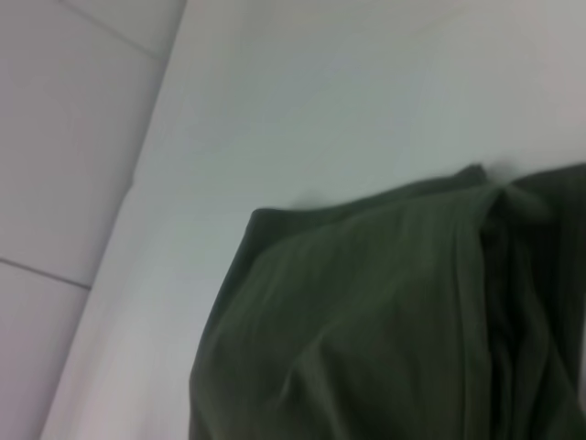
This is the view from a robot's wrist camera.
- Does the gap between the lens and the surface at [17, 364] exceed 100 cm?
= no
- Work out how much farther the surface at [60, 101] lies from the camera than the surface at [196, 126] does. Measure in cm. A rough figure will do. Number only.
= 11
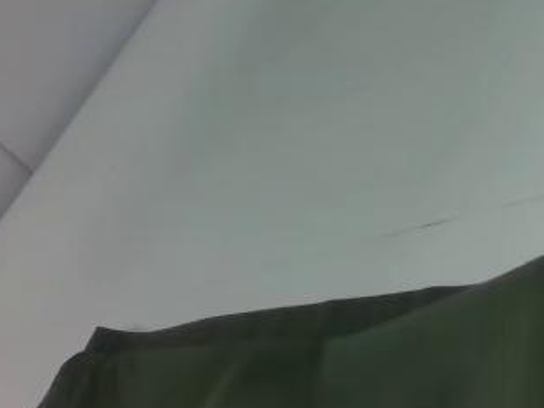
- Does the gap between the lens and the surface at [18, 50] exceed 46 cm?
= yes
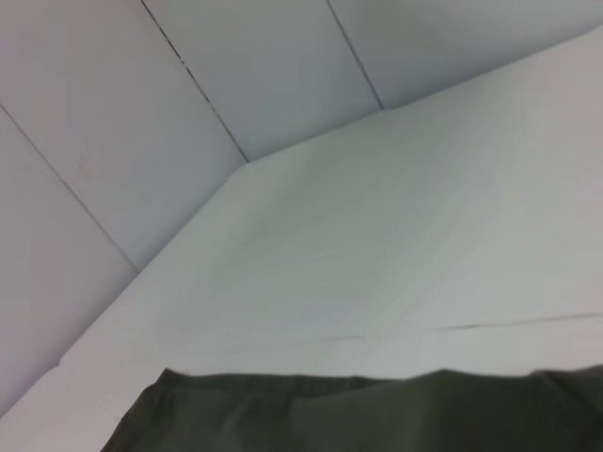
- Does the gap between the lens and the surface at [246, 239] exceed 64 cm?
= yes
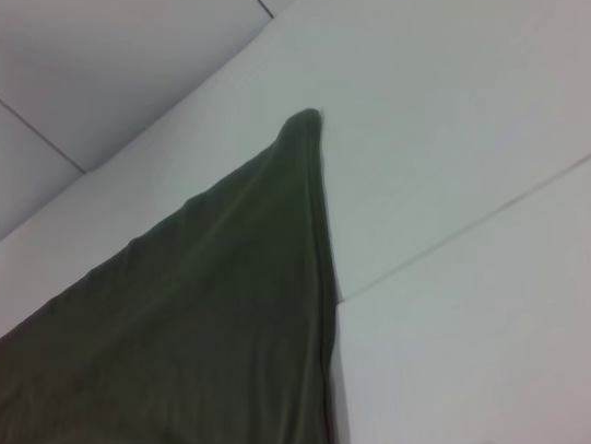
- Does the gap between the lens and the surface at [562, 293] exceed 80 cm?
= no
